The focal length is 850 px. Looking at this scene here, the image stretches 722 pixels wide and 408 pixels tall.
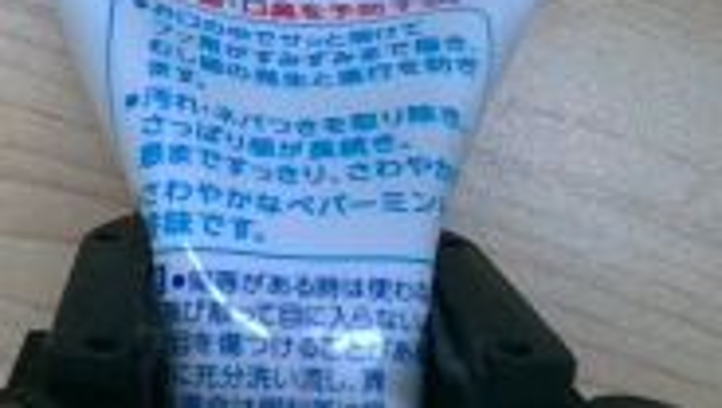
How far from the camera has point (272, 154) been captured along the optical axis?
8.2 centimetres

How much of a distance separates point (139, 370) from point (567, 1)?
85 millimetres

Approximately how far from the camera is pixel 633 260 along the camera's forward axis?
0.126 m

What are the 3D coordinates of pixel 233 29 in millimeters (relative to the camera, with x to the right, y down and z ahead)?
(-13, -17, 84)

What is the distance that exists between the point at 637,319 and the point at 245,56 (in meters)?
0.070

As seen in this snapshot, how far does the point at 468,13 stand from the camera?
0.089 m

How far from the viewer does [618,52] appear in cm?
12.8

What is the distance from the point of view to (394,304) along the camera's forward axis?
83 mm

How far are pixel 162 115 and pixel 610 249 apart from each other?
70mm

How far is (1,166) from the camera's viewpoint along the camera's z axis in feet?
0.359

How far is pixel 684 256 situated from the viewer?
12.7 cm

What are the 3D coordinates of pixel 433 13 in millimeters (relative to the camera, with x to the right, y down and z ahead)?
(7, -19, 88)

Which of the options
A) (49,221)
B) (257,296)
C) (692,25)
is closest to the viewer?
(257,296)

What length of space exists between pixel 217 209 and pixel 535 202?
0.057m

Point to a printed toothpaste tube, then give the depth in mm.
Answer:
[296,143], 83 mm

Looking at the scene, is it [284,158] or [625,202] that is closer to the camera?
[284,158]

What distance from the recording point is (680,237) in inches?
5.01

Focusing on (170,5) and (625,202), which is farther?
(625,202)
